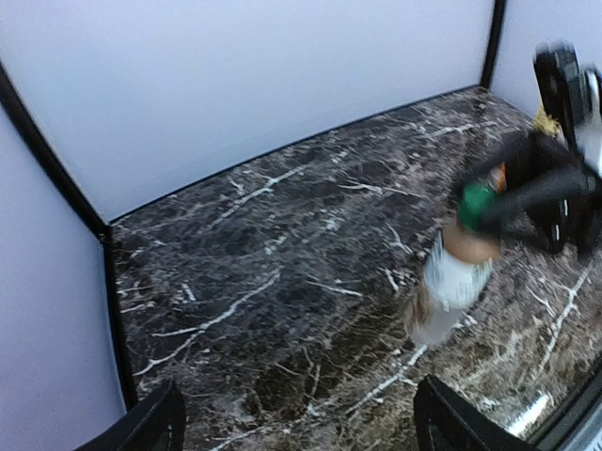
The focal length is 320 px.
Does the gripper undershoot the bottle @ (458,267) with its fingertips when it advances 7 cm in its pointing direction? True or false?
Answer: True
Which direction in the image should the green cap @ (477,197) move to be in line with the gripper? Say right or left.
Answer: left
Which way do we move the bottle to line it up with the gripper, right or left in the photo?
Answer: left
From the green cap @ (477,197), is the bottle down or up in the frame?
Answer: down
Assess: does a 20 cm forward motion of the gripper take the fingertips past the green cap @ (477,197)? True or false?
Answer: True
